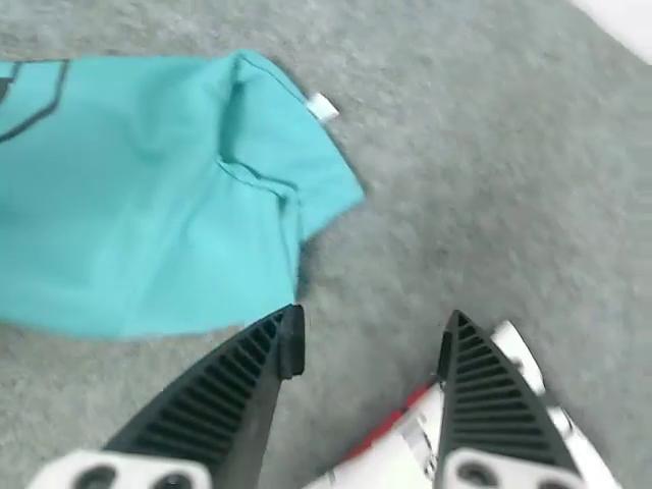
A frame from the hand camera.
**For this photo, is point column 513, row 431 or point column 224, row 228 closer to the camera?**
point column 513, row 431

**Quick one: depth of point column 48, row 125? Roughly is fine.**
25 centimeters

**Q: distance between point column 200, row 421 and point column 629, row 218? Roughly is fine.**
34 centimeters

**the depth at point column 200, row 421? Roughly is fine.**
9 centimeters

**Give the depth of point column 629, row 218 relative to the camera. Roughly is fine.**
33 centimeters

